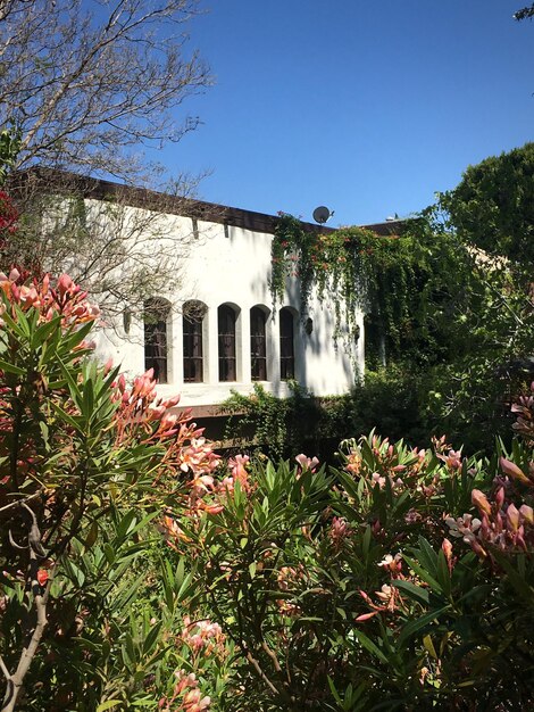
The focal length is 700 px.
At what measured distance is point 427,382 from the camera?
9992 mm

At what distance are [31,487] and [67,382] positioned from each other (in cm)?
35

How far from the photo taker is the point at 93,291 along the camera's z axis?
9625 millimetres

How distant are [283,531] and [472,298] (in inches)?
338

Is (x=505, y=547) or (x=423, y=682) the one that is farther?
(x=423, y=682)

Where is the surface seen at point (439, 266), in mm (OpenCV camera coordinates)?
(2492, -1291, 10133)

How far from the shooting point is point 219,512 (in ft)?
5.98

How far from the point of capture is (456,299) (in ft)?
32.6

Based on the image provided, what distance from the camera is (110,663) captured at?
1.70 meters

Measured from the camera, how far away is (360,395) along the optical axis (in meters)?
14.1

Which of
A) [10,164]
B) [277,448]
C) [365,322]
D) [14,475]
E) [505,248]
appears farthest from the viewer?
[365,322]

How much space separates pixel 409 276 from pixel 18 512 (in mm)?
15119

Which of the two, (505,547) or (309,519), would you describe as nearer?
(505,547)

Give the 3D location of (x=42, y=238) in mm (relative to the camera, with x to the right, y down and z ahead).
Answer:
(-2968, -1555, 9258)

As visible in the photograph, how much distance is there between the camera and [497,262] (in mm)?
9883

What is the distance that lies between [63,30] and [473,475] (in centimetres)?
1031

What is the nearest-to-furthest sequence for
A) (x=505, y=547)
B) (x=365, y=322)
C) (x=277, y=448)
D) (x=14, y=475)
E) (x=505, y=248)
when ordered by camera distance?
(x=505, y=547)
(x=14, y=475)
(x=505, y=248)
(x=277, y=448)
(x=365, y=322)

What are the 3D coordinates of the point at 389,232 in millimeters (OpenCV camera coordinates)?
(3084, -3113, 17672)

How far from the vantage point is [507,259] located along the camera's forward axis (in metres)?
10.6

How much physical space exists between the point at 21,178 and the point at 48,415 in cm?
869

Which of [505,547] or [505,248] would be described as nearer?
[505,547]

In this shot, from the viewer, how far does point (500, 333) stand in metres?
9.38

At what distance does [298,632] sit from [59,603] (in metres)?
0.66
